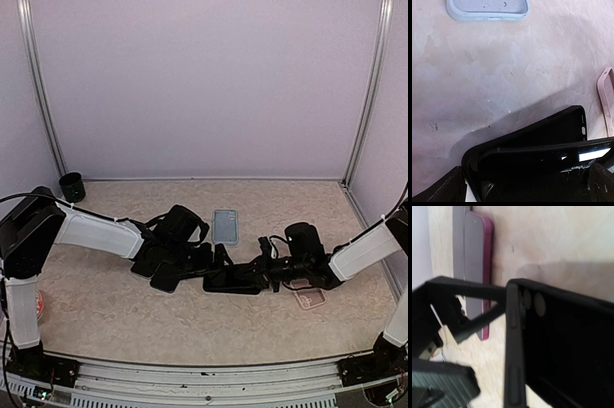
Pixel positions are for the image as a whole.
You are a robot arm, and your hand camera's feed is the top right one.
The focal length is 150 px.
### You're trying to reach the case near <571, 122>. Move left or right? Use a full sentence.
In this image, the case near <571, 122> sits on the gripper's right.

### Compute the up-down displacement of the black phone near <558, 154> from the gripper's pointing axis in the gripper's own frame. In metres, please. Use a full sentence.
From the hand camera's perspective, the black phone near <558, 154> is offset from the gripper centerline by 0.005 metres up.

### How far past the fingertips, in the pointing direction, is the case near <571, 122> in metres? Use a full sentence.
For the fingertips to be even with the case near <571, 122>, the arm must advance 0.081 metres.

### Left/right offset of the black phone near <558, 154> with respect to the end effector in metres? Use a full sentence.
The off-center distance of the black phone near <558, 154> from the gripper centerline is 0.024 metres to the right.

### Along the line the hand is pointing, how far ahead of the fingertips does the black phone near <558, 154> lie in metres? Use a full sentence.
Measured along the approach axis, the fingertips are short of the black phone near <558, 154> by 0.014 metres.

